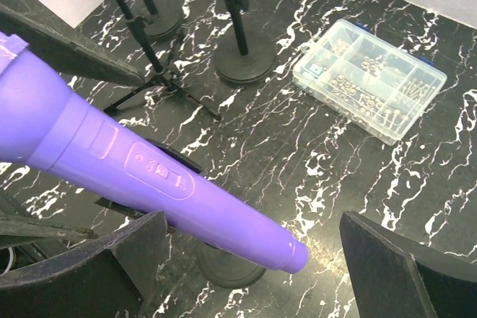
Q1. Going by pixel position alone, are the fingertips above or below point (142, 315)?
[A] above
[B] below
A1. A

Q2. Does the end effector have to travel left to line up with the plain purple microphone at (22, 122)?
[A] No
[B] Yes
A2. B

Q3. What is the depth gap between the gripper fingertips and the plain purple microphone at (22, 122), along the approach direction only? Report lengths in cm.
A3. 0.5 cm

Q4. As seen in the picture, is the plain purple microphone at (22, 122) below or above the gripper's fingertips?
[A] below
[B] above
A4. B

